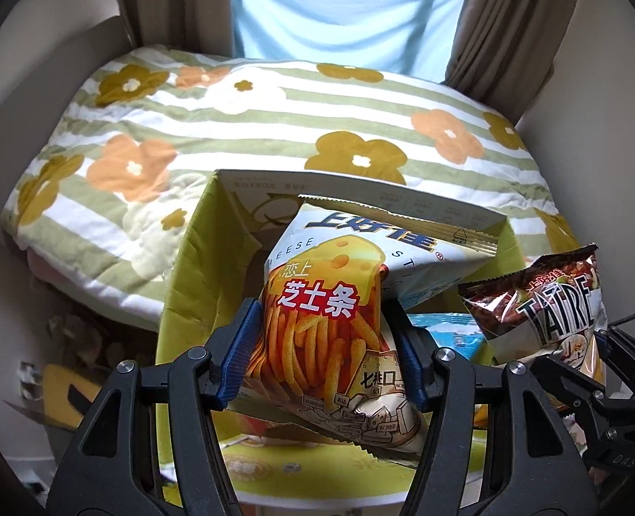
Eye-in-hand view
From the viewpoint of this photo, the spot at (148,91) is sixty-six centimetres away.
The spot at (195,49) and the spot at (148,91) are forty-six centimetres apart.
From the viewpoint of this photo, the spot at (195,49) is eighty-six centimetres away.
The actual distance between the spot at (393,123) and the spot at (500,102) is close to eighty-eight centimetres.
The image puts the spot at (417,215) at a depth of twenty-five centimetres.
